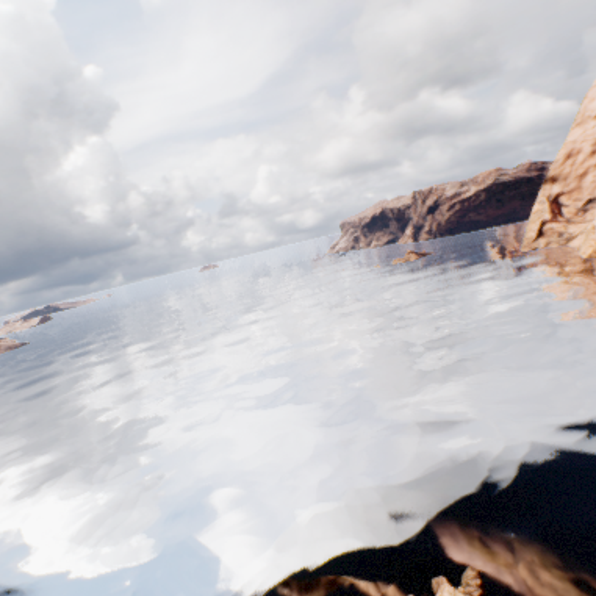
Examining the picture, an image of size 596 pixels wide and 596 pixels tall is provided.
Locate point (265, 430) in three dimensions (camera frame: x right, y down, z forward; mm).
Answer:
(-2425, 9384, 34047)

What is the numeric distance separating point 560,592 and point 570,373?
20166mm

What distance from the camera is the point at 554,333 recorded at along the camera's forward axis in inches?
1658

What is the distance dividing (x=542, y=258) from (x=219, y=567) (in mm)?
72670

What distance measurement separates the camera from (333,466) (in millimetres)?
27000

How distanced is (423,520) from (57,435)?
35296 millimetres

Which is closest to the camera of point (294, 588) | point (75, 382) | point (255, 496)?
point (294, 588)

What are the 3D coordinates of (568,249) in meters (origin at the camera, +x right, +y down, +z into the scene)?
(40.52, -6.76, 81.89)

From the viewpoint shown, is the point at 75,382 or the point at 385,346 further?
the point at 75,382

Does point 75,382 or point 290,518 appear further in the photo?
point 75,382

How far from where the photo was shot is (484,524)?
786 inches

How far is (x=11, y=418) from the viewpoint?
52878 millimetres

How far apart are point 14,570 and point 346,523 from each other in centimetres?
1654

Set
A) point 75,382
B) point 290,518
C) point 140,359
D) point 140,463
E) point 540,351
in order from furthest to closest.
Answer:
point 140,359, point 75,382, point 540,351, point 140,463, point 290,518

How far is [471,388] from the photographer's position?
34178 mm

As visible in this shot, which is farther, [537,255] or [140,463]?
[537,255]

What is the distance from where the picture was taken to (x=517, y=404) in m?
30.4

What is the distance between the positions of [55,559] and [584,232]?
85491 millimetres

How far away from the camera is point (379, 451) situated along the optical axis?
2787cm

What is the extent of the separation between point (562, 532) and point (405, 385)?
18789 mm

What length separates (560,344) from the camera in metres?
39.2

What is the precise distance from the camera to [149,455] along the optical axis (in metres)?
33.7

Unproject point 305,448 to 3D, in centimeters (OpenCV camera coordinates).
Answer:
(34, 930, 3008)
